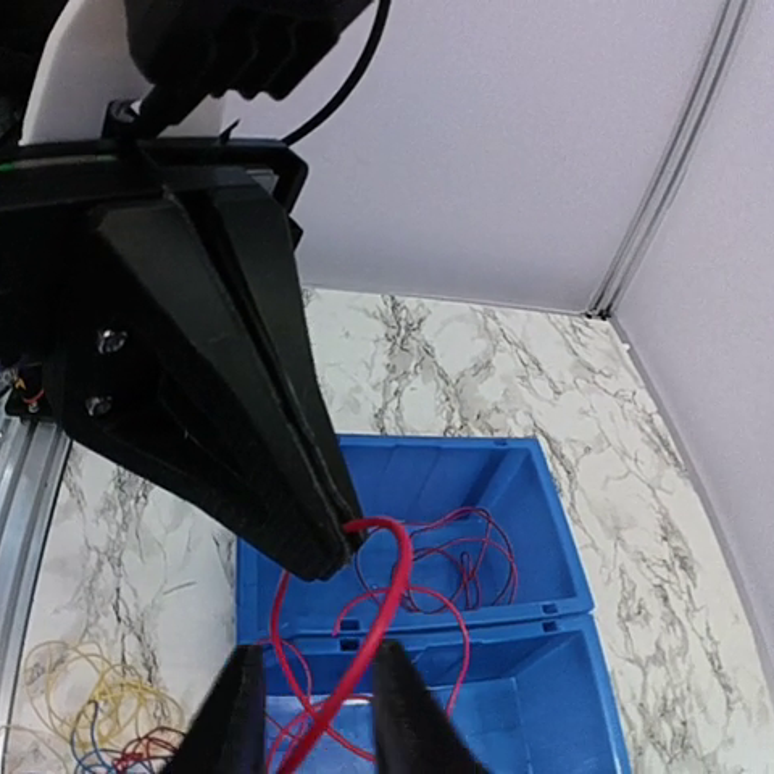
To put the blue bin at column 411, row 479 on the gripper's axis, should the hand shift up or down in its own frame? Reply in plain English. Shift down.
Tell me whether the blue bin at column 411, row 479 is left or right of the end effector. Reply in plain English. Hmm, right.
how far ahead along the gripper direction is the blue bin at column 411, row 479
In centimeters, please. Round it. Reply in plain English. Roughly 30 cm.
